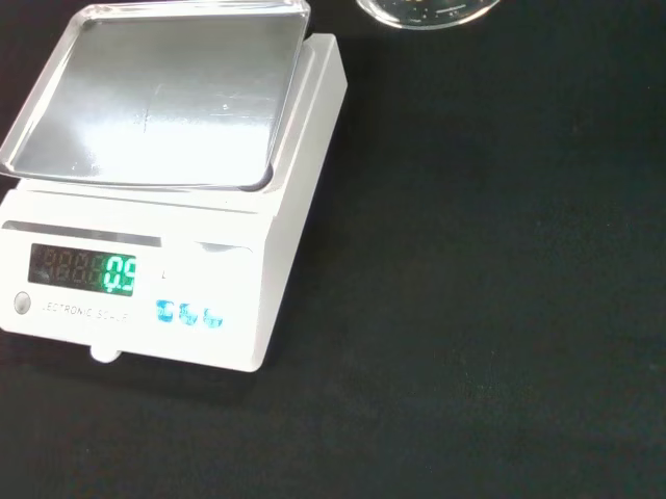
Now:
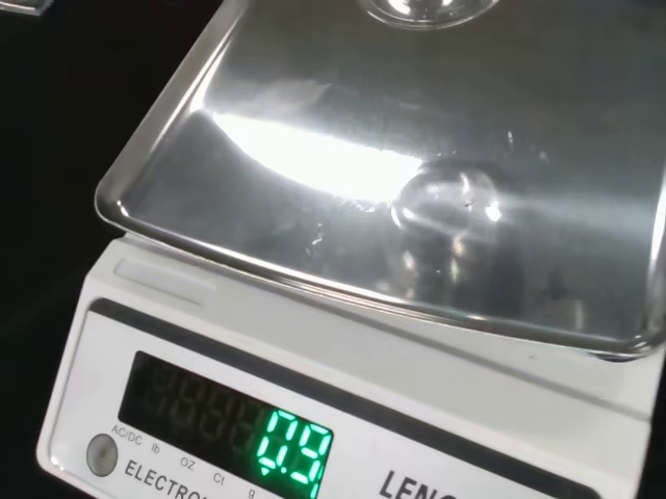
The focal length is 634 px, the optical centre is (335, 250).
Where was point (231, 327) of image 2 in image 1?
[80, 219]
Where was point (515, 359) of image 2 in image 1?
[220, 203]
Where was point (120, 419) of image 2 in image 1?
[29, 281]
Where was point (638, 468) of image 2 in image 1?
[268, 235]
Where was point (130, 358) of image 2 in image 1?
[29, 248]
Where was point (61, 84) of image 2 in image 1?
out of view
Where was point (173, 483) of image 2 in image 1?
[61, 306]
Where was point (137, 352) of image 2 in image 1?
[32, 244]
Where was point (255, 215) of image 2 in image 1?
[83, 159]
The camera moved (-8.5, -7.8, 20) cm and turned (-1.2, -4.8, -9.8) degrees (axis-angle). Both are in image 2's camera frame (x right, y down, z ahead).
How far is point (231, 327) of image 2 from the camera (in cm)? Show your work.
In image 1: (80, 219)
Lens distortion: small
Without the rotation = (80, 219) rotated by (1.2, 4.8, 9.8) degrees = (149, 169)
Parallax in y = 169 - 327 = -158 px
Pixels from centre = 169 - 250 = -81 px
Depth = (focal length * move down - pixels from centre * move ahead) / parallax = (634 * (-7.8) - (-81) * 20) / (-158) = (-4945.2 - (-1620)) / (-158) = -3325.2 / (-158) = 21.0 cm
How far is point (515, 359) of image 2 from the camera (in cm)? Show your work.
In image 1: (220, 203)
Lens distortion: small
Without the rotation = (220, 203) rotated by (1.2, 4.8, 9.8) degrees = (284, 176)
Parallax in x = 284 - 515 = -231 px
Pixels from centre = 284 - 335 = -51 px
Depth = (focal length * move right - pixels from centre * move ahead) / parallax = (634 * (-8.5) - (-51) * 20) / (-231) = (-5389 - (-1020)) / (-231) = -4369 / (-231) = 18.9 cm
